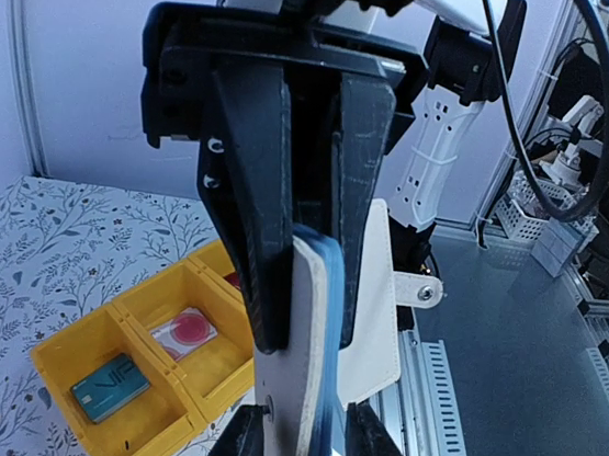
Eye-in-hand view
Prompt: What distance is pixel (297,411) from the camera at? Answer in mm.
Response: approximately 84 mm

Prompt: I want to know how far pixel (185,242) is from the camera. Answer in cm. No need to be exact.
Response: approximately 61 cm

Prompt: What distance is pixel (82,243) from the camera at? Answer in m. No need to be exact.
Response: approximately 0.56 m

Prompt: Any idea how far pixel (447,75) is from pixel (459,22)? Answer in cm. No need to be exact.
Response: approximately 10 cm

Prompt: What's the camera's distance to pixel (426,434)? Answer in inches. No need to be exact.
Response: approximately 16 in

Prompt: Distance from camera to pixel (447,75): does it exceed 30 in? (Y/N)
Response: N

